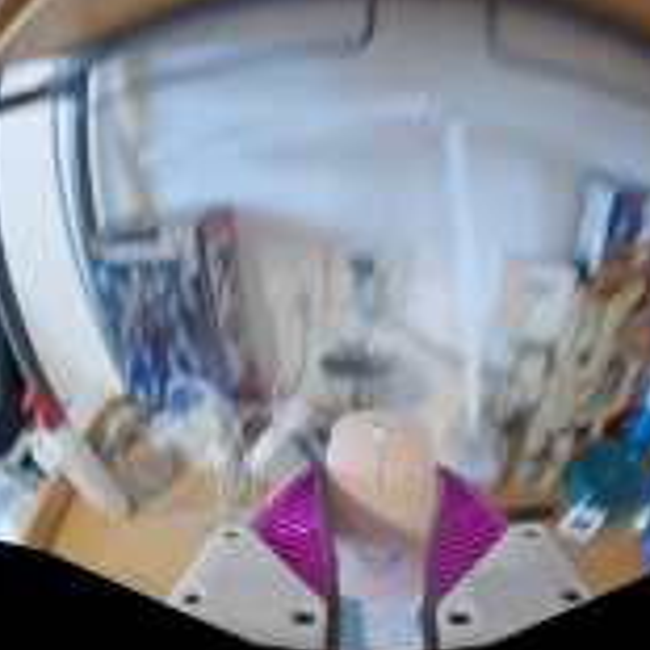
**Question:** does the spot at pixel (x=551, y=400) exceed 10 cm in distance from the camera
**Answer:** Yes.

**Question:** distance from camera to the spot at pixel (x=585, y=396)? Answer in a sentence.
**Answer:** The spot at pixel (x=585, y=396) lies at roughly 30.2 cm from the camera.

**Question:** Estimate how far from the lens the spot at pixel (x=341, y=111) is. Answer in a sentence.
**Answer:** From where the picture was taken, the spot at pixel (x=341, y=111) is about 27.7 cm away.

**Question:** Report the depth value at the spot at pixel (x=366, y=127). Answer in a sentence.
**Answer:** Along the camera's viewing axis, the spot at pixel (x=366, y=127) is 35.4 cm out.

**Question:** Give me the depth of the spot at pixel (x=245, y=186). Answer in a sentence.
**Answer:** The camera is separated from the spot at pixel (x=245, y=186) by 41.1 cm.

